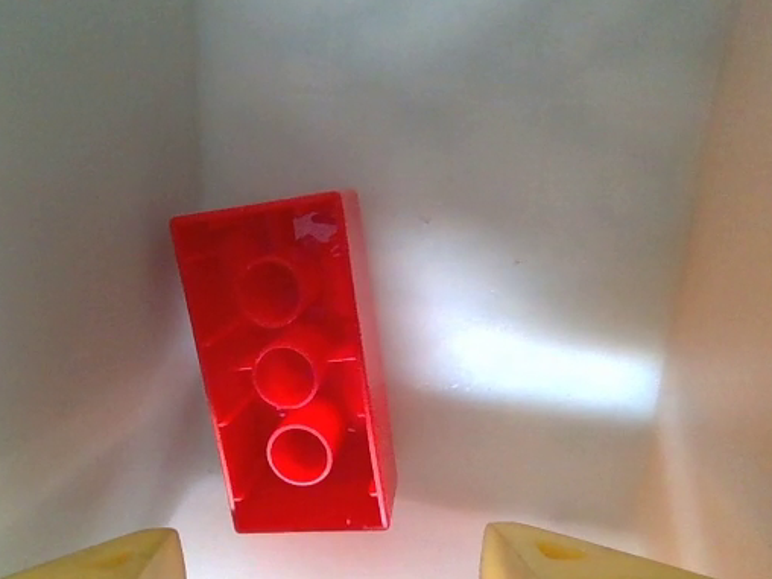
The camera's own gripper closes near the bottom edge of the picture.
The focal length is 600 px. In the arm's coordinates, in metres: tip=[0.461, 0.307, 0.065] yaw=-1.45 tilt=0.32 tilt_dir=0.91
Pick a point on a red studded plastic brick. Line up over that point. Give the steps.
Red studded plastic brick: at (275, 272)
Where the gripper would land: (357, 485)
Gap right in the image ≈ -0.014 m
Gap up in the image ≈ 0.041 m
Image right, in the arm's axes = (cos(yaw), sin(yaw)) = (cos(-1.45), sin(-1.45)) = (0.121, -0.993)
Image up, in the arm's axes = (-sin(yaw), cos(yaw)) = (0.993, 0.121)
Move = gap right × image right + gap up × image up = -0.014 × (0.121, -0.993) + 0.041 × (0.993, 0.121) = (0.039, 0.019) m
New position = tip + move = (0.461, 0.307) + (0.039, 0.019) = (0.500, 0.326) m
Distance to move = √(0.039² + 0.019²) = 0.043 m
Lined up to begin with (within 0.02 m)? 0.043 ≥ 0.02, so no
